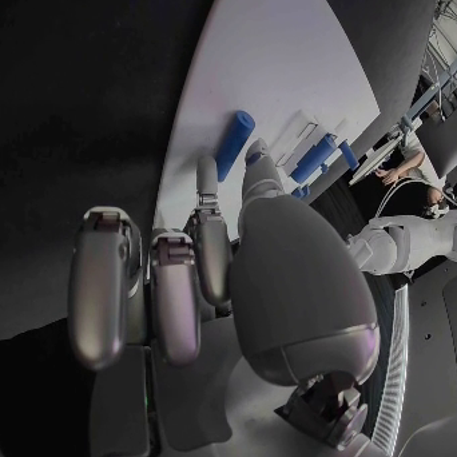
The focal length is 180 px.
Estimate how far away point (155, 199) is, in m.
0.14
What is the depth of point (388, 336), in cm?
158.7
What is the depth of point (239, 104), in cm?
10.7
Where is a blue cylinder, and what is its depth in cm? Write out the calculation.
Location: (326, 147)
Endpoints: (293, 179), (333, 139)
Apparent size = √((333 − 293)² + (179 − 139)²) = 57 px
True size ≈ 5.9 cm
Distance from the camera = focal length × true size ÷ apparent size = 180 × 5.9 ÷ 57 = 18.6 cm
